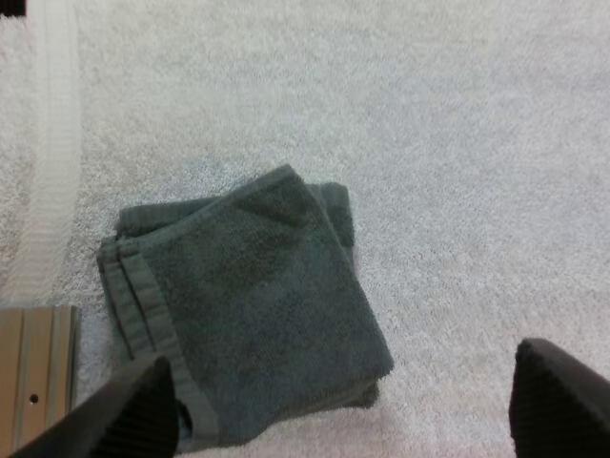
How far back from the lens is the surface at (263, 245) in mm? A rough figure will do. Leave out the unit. 364
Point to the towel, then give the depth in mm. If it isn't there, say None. (247, 305), 356 mm
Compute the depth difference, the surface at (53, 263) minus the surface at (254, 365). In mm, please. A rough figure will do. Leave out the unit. 80
